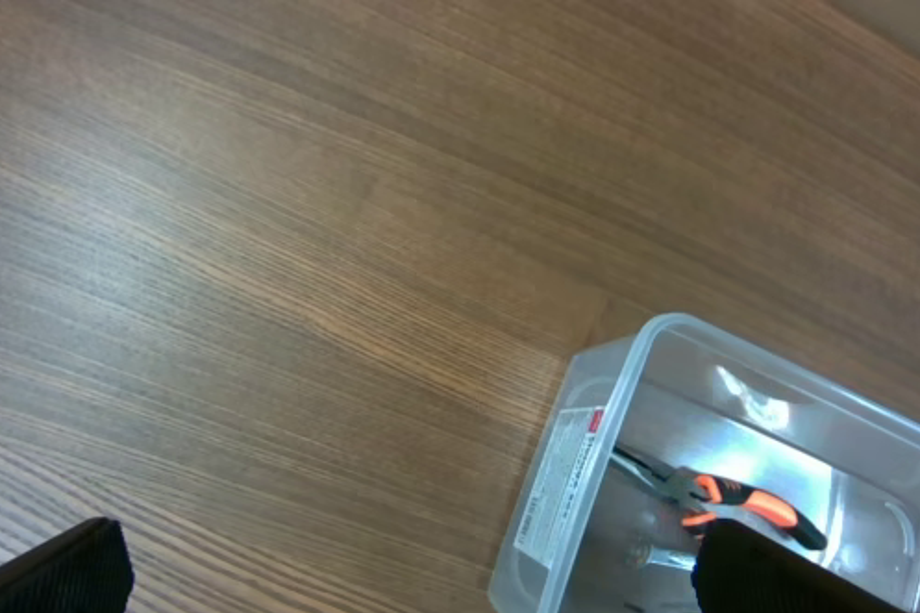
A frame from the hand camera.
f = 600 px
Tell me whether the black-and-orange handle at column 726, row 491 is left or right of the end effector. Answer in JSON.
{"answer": "right"}
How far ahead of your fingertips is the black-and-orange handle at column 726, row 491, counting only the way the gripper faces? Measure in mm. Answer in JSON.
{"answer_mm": 217}
